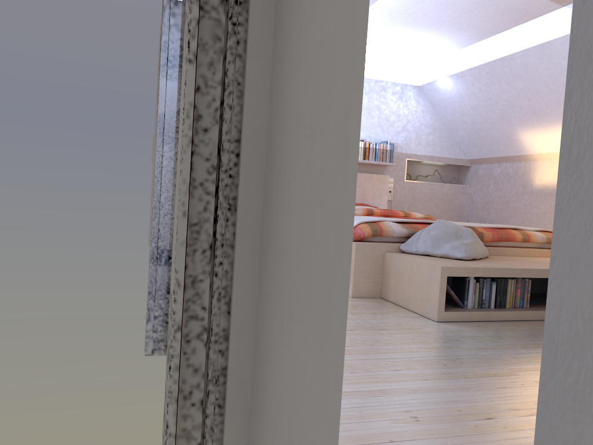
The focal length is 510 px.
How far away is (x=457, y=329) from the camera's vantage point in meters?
2.64

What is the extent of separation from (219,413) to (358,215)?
4.39m

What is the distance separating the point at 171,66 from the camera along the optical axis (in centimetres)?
188

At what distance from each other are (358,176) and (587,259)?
19.0 feet

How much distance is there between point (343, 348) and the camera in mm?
675

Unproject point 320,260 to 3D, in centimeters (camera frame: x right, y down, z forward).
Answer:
(3, 5, 74)

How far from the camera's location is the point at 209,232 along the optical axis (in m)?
1.06

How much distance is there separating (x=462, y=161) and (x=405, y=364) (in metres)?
5.58

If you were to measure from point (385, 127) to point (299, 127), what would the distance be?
6.02 m

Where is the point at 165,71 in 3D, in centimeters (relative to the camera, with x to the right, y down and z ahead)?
(-48, -55, 188)

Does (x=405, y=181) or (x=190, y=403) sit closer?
(x=190, y=403)

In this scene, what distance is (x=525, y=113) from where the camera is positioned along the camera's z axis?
559 centimetres

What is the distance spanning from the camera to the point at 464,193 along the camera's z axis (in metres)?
7.12

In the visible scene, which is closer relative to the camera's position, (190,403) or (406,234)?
(190,403)

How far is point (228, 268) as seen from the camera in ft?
3.55

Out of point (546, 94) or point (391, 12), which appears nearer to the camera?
point (391, 12)

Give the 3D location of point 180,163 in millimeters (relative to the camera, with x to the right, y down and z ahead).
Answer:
(-221, -112, 981)

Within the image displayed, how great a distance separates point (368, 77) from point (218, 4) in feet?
19.0

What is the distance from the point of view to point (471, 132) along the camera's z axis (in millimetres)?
6591

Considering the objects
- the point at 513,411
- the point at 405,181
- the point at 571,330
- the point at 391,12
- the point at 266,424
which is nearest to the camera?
the point at 571,330

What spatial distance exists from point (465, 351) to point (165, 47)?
1755mm

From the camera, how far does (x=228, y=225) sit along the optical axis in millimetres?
1076

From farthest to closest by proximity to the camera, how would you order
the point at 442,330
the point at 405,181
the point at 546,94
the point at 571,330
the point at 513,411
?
the point at 405,181
the point at 546,94
the point at 442,330
the point at 513,411
the point at 571,330
